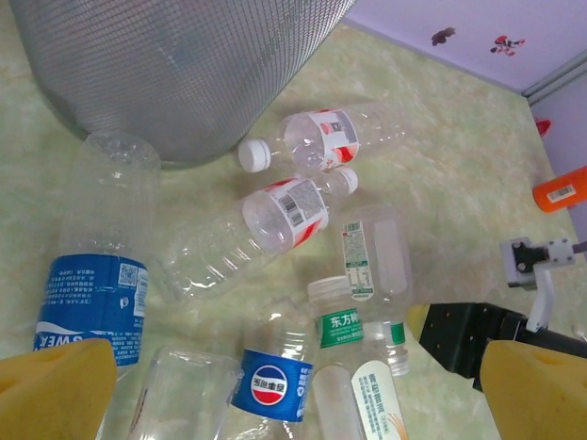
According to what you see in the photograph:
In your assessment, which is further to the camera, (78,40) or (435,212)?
(435,212)

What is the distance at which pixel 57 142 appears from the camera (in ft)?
1.021

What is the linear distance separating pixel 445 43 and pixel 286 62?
55.3cm

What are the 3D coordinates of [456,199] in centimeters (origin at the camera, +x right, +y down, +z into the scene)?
(23.9, -3.0, 54.1)

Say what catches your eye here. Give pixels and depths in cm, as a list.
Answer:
- bin [181,60]: 21.5 cm

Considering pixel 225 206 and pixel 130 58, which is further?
pixel 225 206

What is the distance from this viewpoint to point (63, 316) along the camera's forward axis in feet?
0.739

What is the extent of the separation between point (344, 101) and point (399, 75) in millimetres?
145

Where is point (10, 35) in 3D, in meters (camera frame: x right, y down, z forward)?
(-0.250, -0.164, 0.325)

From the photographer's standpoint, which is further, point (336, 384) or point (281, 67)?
point (336, 384)

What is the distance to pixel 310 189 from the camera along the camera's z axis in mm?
338

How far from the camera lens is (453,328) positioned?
0.996 feet

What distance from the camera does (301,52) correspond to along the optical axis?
9.48 inches

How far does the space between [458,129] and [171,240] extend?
1.651 feet

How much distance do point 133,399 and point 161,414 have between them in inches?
0.93

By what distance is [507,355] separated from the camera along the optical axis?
0.271 feet

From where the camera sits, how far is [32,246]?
0.908 feet

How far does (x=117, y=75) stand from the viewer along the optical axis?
233mm
